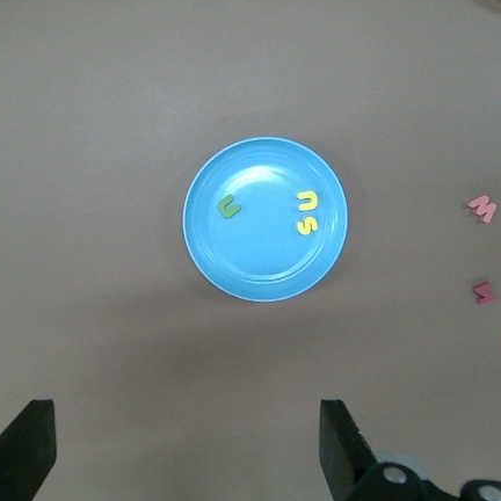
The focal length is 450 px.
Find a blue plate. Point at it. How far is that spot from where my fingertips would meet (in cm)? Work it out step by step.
Where the fingertips would meet: at (188, 409), depth ≈ 16.4 cm
Blue plate: at (266, 204), depth ≈ 55.4 cm
Forward = object depth - fingertip depth = 55.4 - 16.4 = 39.0 cm
Right of the fingertips ≈ 7.1 cm
Down from the fingertips ≈ -10.5 cm
Total distance = sqrt(forward^2 + right^2 + down^2) = sqrt(39.0^2 + 7.1^2 + (-10.5)^2) = 41.0 cm
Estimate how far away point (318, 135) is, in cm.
54.9
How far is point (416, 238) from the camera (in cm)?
56.8
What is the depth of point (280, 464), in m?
0.603
